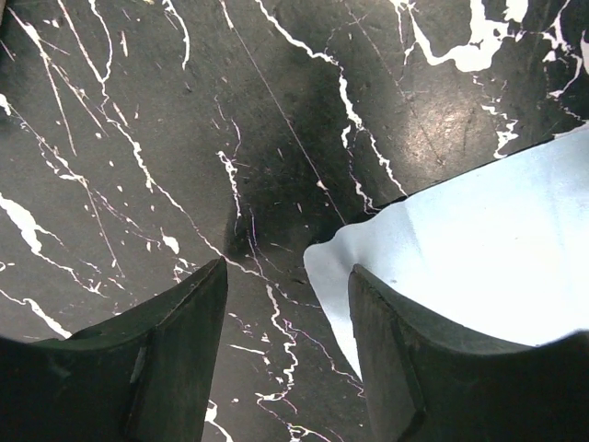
- Looking at the gripper, is the cloth at (x=479, y=267) off to its left or its right?
- Going by the photo, right.
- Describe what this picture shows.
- A gripper's two dark fingers are over a dark, white-veined surface, beside the corner of a pale cloth.
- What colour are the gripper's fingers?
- The gripper's fingers are black.
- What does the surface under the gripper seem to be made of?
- Marble or a marble-look material
